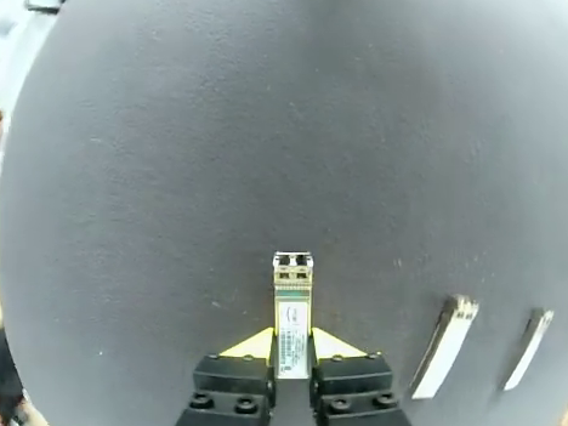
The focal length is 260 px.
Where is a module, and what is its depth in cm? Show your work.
Pixel: (291, 290)
Edge pixels: (274, 315), (311, 315)
Size in pixels = 311 - 274 = 37 px
Physical size ≈ 1.5 cm
Distance = focal length * physical size / size in pixels = 260 * 1.5 / 37 = 10.5 cm
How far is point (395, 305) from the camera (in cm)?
10.2
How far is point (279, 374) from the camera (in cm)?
10.4
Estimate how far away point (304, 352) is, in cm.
10.3
